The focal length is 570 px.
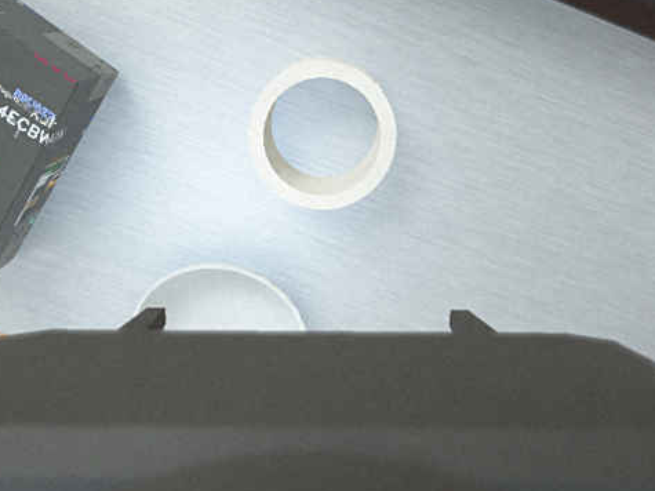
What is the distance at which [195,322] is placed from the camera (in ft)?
1.55

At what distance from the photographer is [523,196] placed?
0.43 metres

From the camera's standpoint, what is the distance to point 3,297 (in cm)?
47.3

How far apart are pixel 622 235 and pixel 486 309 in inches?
4.52

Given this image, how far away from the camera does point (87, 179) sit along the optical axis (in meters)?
0.43

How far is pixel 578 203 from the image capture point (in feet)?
1.42

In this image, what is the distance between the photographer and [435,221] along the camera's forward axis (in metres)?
0.44

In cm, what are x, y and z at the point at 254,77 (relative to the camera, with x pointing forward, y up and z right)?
(40.3, 11.7, -5.2)

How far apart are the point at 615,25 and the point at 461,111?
4.34 inches

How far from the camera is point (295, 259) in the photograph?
1.488ft

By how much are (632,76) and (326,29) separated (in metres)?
0.21

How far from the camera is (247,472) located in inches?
1.66

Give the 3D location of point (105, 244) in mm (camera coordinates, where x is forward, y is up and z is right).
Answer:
(453, 1, -178)

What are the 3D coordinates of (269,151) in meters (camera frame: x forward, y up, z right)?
(0.391, 0.064, -0.040)

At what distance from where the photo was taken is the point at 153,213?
0.44 m
